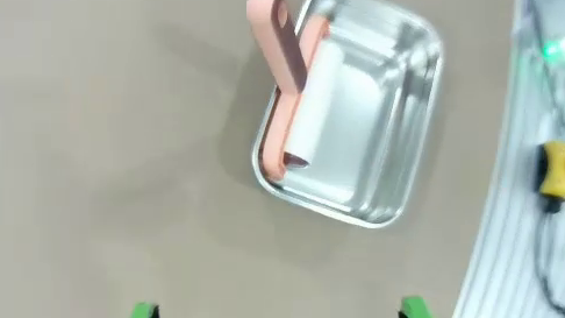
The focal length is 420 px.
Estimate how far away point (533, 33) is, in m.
0.595
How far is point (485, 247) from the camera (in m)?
0.556
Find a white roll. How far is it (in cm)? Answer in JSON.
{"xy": [312, 114], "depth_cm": 32.2}
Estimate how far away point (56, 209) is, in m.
0.333
